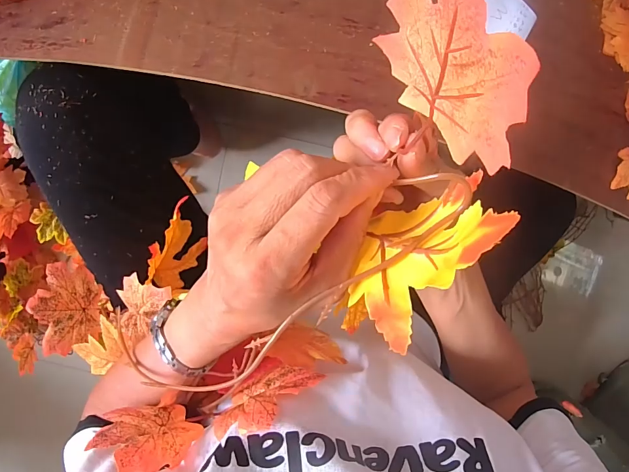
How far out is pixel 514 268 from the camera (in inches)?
17.94

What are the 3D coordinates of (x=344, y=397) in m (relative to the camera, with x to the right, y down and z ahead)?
(0.020, 0.104, 0.248)

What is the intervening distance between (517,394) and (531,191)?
22.8 cm

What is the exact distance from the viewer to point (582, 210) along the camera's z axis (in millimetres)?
911

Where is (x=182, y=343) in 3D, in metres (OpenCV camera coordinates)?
(-0.083, 0.068, 0.240)

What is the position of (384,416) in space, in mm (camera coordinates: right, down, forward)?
(45, 116, 241)

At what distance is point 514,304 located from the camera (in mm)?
979

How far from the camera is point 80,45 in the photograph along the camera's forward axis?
266mm

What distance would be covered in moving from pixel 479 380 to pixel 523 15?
0.362 m

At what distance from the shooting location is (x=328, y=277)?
0.199m

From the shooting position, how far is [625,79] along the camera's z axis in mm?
370

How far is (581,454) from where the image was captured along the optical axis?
0.204 metres

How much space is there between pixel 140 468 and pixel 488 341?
278 millimetres

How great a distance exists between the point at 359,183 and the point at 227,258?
0.216 feet

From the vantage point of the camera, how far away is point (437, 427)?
22.9 centimetres

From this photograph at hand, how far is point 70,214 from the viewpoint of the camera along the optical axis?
1.006ft
